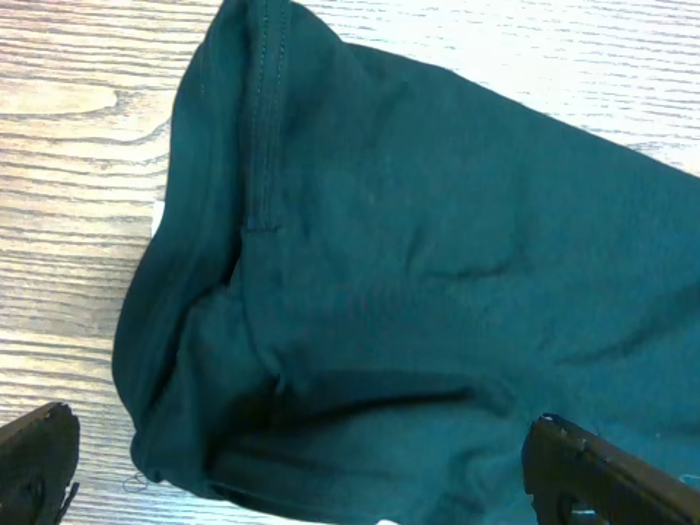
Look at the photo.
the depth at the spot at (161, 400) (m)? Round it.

0.21

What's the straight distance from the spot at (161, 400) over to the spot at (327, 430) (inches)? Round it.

3

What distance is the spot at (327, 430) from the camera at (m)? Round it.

0.22

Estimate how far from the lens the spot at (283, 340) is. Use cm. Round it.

22

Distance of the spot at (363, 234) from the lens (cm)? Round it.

22

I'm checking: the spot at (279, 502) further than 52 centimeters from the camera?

no

